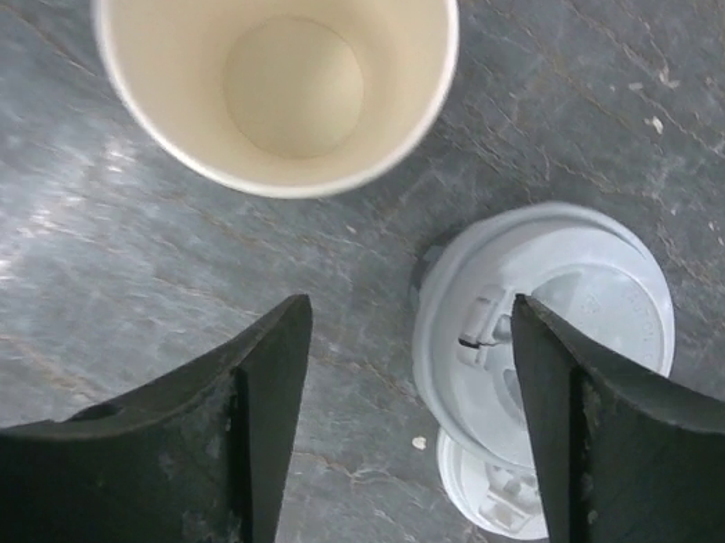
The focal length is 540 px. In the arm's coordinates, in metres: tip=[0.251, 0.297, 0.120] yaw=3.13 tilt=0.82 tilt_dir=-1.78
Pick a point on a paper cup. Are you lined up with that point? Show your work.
Paper cup: at (277, 35)
Spot straight below the gripper: (364, 263)
Offset right in the image ~ -0.038 m
Offset up in the image ~ 0.102 m
Image right, in the arm's axes = (cos(yaw), sin(yaw)) = (cos(3.13), sin(3.13)) = (-1.000, 0.012)
Image up, in the arm's axes = (-sin(yaw), cos(yaw)) = (-0.012, -1.000)
Move = offset right * image right + offset up * image up = -0.038 * (-1.000, 0.012) + 0.102 * (-0.012, -1.000) = (0.037, -0.102) m
Goal = tip + move = (0.251, 0.297) + (0.037, -0.102) = (0.288, 0.195) m
Length of the move = sqrt(0.037**2 + (-0.102)**2) = 0.109 m
Lined up (within 0.02 m)? 0.109 >= 0.02, so no
